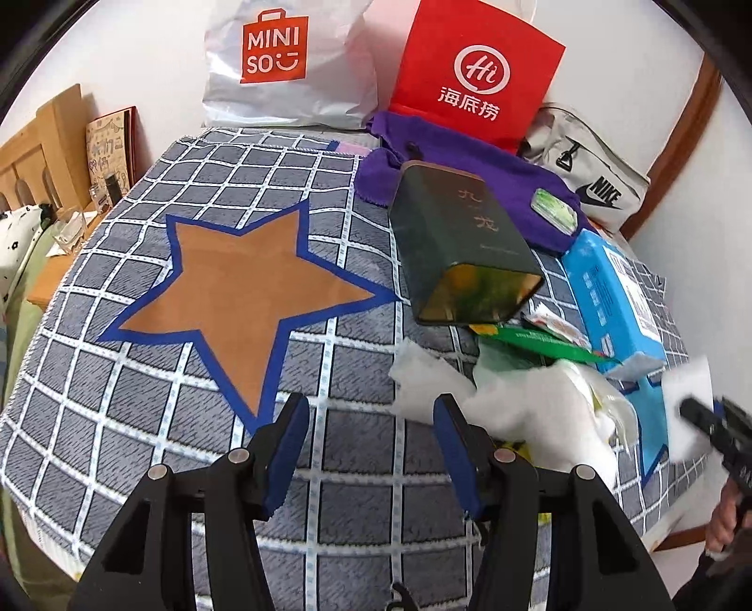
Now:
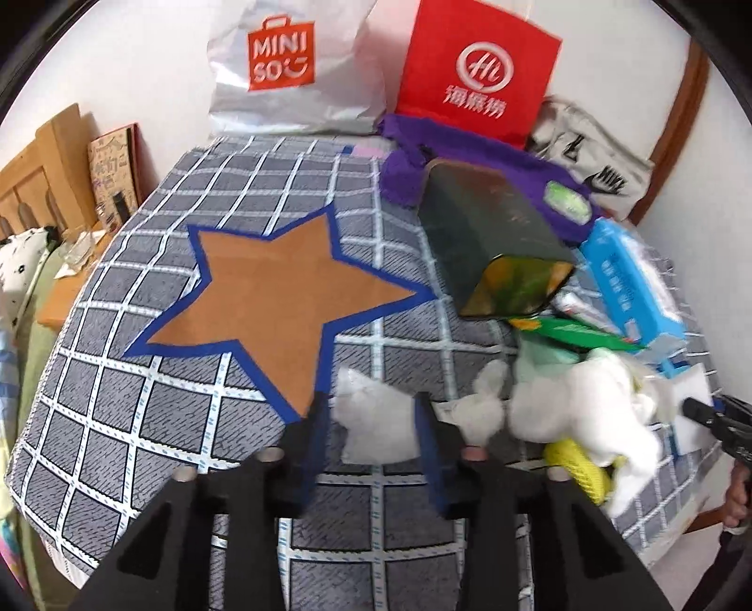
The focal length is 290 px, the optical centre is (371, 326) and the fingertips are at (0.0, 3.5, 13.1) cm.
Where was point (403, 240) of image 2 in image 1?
[371, 241]
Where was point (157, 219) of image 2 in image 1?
[140, 208]
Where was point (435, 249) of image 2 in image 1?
[401, 252]
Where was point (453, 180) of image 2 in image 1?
[422, 183]
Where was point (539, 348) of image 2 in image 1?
[496, 358]
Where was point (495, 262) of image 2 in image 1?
[454, 268]
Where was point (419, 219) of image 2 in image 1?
[389, 220]
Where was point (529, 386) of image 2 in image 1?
[484, 394]
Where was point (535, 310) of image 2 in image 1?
[501, 318]
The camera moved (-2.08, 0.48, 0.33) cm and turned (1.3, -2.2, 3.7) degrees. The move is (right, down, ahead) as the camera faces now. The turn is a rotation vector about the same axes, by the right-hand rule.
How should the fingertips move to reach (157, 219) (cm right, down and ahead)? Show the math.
Match in image 1: (140, 208)
Lens distortion: too large to triangulate
Estimated depth ~ 19.4 cm
Right of the camera ~ -19.2 cm
Down from the camera ~ -9.6 cm
From the fingertips = (right, down, depth) - fingertips = (-19.2, -9.6, 19.4) - (0.0, 3.5, 13.1) = (-19.2, -13.1, 6.3) cm
If I closed now, would that point be between the fingertips? no
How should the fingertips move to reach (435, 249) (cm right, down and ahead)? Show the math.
Match in image 1: (401, 252)
Lens distortion: small
Without the rotation = (401, 252) rotated by (-1.3, 2.2, -3.7) degrees = (407, 257)
Disparity in x = 407 - 435 = -28 px
Pixels from centre = 407 - 371 = 36 px
Depth = (focal length * move right - pixels from centre * move ahead) / disparity = (290 * (-2.08) - 36 * 0.33) / (-28) = (-603.2 - 11.88) / (-28) = -615.08 / (-28) = 22.0 cm
Right of the camera ~ 5.0 cm
Down from the camera ~ -6.1 cm
From the fingertips = (right, down, depth) - fingertips = (5.0, -6.1, 22.0) - (0.0, 3.5, 13.1) = (5.0, -9.6, 8.9) cm
If I closed now, would that point be between the fingertips? no
